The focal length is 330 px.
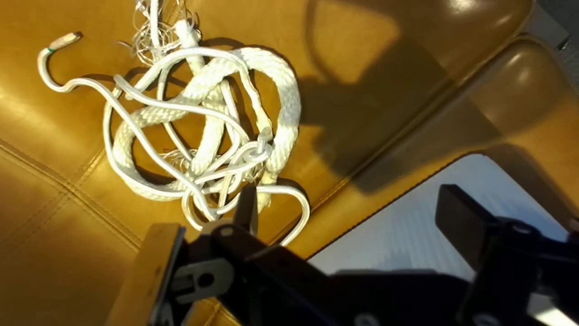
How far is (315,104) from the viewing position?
284mm

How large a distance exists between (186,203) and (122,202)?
0.081 meters

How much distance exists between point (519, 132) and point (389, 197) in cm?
11.3

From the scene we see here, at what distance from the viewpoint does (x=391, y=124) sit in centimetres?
27.6

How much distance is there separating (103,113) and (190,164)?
100 millimetres

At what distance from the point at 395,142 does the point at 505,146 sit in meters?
0.085

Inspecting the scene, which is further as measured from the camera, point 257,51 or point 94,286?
point 94,286

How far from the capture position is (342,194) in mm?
310

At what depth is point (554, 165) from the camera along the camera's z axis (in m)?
0.267

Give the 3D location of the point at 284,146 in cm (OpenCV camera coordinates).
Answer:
(-0.4, -1.5, 29.1)

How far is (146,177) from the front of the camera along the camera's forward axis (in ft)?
1.144

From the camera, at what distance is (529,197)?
0.236 metres

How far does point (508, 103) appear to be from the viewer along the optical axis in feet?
0.827

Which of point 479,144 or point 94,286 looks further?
point 94,286

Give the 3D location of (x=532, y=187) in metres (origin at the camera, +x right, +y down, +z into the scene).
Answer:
(0.202, 0.020, 0.275)

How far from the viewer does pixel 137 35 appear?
289 mm

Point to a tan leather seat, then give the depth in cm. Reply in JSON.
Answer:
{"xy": [54, 189], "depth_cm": 35.4}
